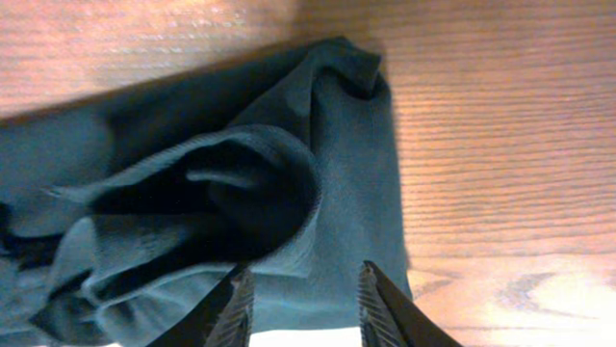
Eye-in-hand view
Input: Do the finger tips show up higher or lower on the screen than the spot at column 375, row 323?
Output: The finger tips are higher in the photo.
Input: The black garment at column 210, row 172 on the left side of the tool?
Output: yes
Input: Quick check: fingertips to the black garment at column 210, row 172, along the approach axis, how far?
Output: It's 6.6cm.
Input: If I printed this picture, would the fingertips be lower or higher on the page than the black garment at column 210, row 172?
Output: In the picture, the fingertips appear lower than the black garment at column 210, row 172.
